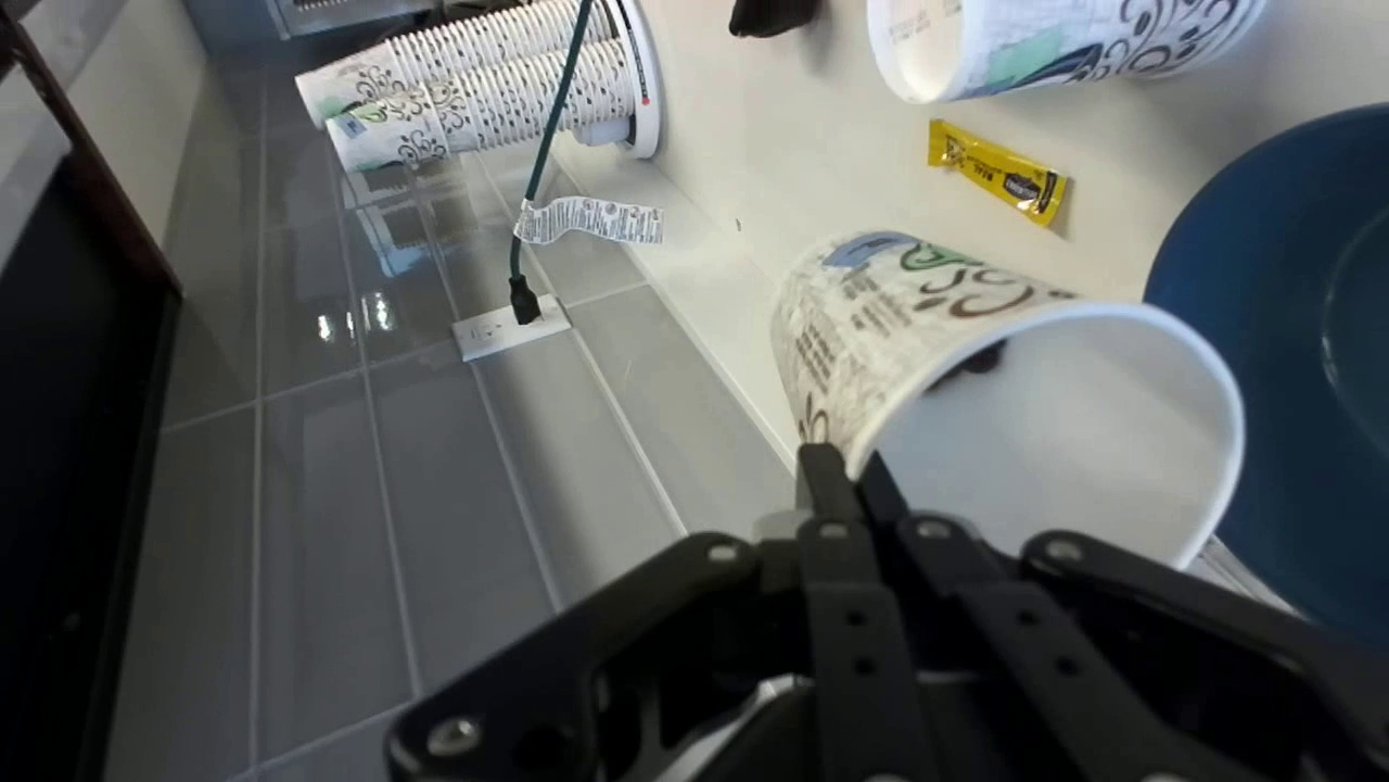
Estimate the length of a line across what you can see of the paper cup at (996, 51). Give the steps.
Actual size: about 13.9 cm
Opposite edges: (874, 51), (1223, 51)
Size in pixels = 1223 - 874 = 349 px
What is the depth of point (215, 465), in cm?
84.0
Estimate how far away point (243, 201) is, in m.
1.458
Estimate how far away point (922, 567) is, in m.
0.118
